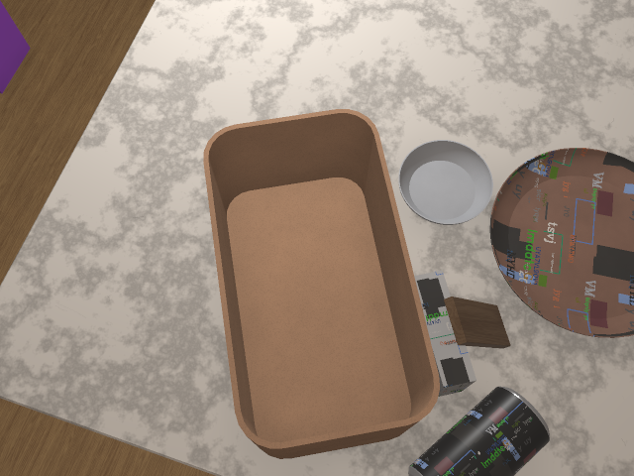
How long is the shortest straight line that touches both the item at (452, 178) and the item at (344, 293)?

About 3.1 cm

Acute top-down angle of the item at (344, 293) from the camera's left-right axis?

About 80°

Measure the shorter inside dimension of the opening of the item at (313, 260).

About 15.6 cm

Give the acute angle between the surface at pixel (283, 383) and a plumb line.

About 90°

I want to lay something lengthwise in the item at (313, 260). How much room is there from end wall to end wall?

About 28.7 cm

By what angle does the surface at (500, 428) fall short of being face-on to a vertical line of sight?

About 11°

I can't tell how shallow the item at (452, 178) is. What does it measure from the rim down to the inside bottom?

About 2.1 cm

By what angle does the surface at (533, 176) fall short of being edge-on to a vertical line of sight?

About 60°

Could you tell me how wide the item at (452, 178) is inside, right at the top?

About 10.1 cm

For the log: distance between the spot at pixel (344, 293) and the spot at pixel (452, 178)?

About 18.5 cm

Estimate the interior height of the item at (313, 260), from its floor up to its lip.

About 13.1 cm

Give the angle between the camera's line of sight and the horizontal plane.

About 68°

